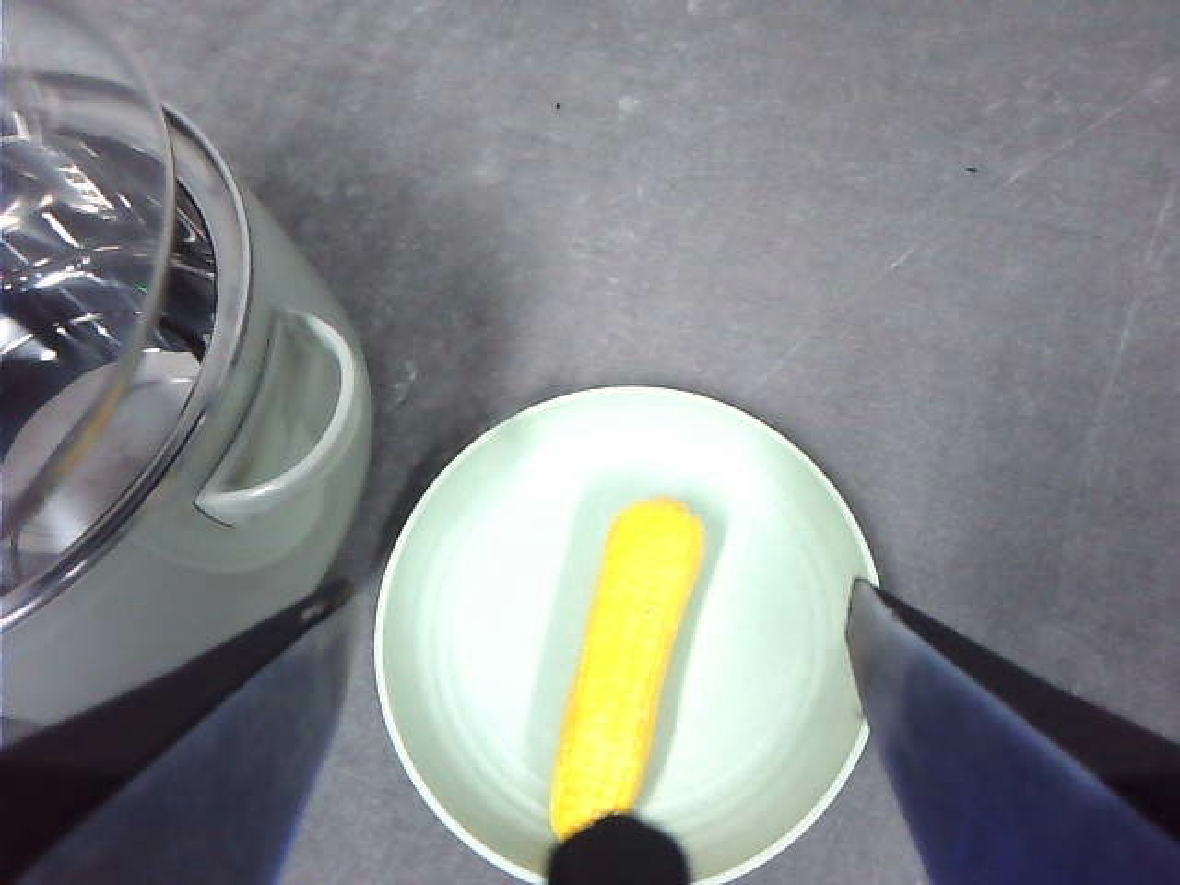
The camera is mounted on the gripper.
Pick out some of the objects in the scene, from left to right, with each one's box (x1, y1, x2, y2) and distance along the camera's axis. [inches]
clear glass lid: [0, 0, 175, 551]; 13.5 in
light green plate: [374, 387, 876, 883]; 14.1 in
yellow corn cob: [549, 498, 704, 839]; 12.7 in

